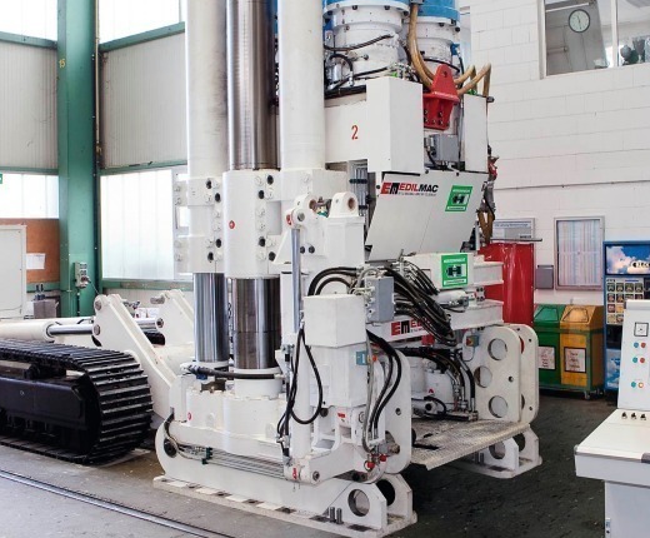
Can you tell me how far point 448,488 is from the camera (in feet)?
19.4

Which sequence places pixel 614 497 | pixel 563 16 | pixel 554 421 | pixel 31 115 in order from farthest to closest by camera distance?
1. pixel 31 115
2. pixel 563 16
3. pixel 554 421
4. pixel 614 497

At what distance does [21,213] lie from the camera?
15010 mm

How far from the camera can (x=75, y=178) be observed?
1530 cm

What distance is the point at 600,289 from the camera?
922 centimetres

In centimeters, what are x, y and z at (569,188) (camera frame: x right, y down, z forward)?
(261, -86, 934)

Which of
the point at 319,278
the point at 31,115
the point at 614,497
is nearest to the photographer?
the point at 614,497

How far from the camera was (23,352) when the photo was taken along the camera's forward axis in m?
7.17

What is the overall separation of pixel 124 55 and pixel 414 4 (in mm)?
10618

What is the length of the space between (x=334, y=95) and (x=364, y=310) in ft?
4.81

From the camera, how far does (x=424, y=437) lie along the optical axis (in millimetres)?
5590

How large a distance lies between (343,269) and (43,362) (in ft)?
10.9

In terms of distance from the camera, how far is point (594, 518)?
17.2 feet

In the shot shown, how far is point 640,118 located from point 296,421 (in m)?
5.69

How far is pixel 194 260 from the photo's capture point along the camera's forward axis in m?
5.80

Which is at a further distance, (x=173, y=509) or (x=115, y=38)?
(x=115, y=38)

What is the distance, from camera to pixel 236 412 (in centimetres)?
541

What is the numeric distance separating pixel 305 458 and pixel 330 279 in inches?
38.7

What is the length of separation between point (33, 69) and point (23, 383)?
31.4ft

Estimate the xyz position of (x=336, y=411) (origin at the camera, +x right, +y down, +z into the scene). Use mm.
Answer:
(65, 787, 4897)

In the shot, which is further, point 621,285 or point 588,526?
point 621,285

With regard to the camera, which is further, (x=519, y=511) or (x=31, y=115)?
(x=31, y=115)

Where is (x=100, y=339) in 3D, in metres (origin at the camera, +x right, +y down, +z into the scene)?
(-1.91, 0.60, 7.43)
